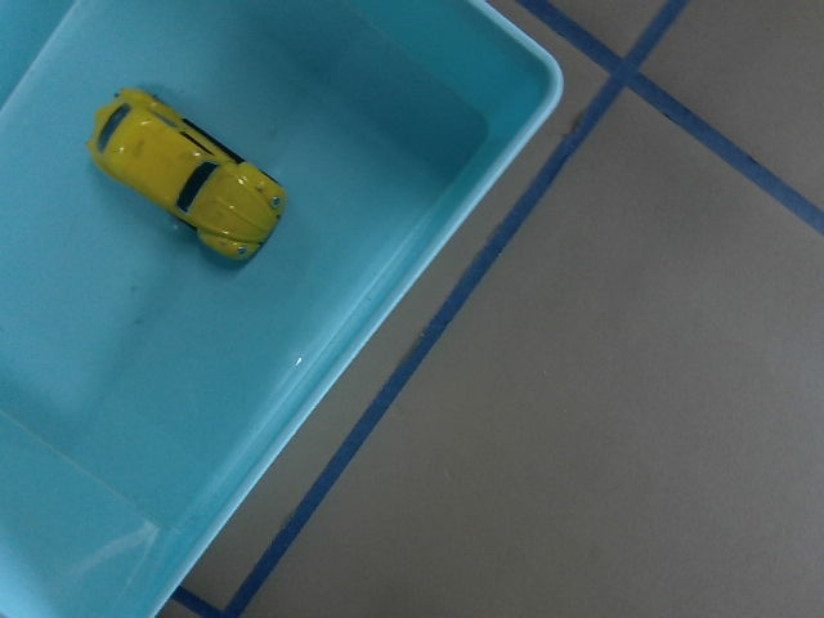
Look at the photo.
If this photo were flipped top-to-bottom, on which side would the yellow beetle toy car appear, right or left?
Left.
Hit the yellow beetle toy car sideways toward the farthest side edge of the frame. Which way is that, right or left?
Right.
